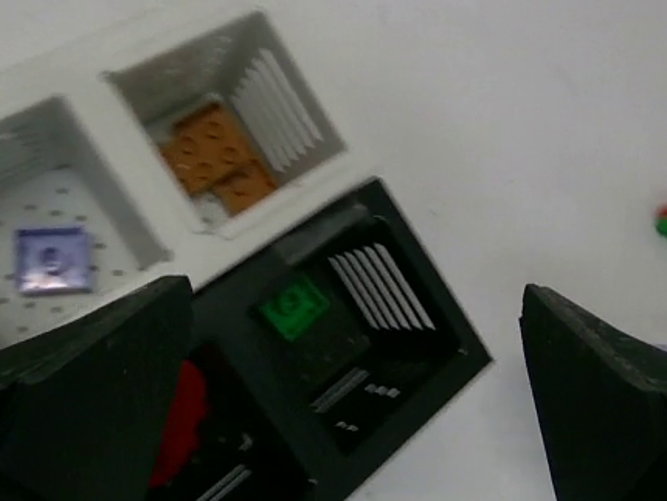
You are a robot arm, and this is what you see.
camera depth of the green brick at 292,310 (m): 0.346
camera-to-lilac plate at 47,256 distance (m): 0.311
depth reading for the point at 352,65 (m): 0.428
